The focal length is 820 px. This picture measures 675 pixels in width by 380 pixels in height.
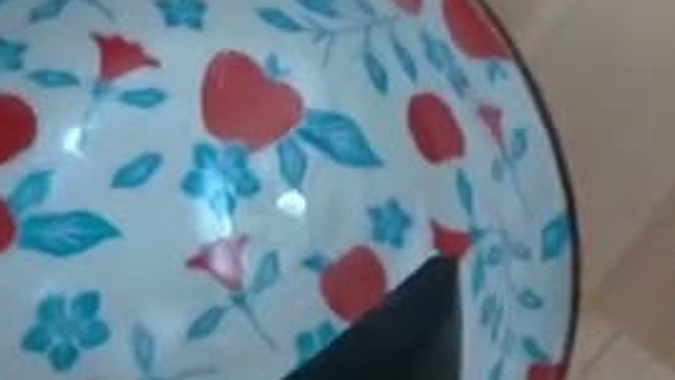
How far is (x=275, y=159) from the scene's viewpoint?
166 mm

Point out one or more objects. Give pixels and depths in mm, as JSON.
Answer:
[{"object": "floral bowl", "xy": [177, 177], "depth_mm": 170}]

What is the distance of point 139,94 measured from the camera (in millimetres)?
166

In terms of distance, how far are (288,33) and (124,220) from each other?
50 millimetres

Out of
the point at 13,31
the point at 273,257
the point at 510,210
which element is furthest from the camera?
the point at 273,257

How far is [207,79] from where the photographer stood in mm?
164

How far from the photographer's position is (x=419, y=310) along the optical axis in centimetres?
8.8

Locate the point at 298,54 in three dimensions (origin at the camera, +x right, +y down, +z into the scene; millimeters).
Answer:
(-7, -26, 156)

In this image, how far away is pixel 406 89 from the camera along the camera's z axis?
146 millimetres

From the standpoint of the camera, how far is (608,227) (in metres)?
0.16

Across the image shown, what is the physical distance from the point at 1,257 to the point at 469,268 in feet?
0.28

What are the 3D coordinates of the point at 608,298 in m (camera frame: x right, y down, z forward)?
(0.056, 0.023, 0.165)

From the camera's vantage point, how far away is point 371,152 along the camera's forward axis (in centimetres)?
15.8

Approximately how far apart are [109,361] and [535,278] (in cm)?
9.0

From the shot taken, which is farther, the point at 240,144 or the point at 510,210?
the point at 240,144

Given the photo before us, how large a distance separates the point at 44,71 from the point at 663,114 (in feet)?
0.38

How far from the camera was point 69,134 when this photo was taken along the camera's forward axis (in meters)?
0.17

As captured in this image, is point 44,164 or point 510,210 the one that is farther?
point 44,164
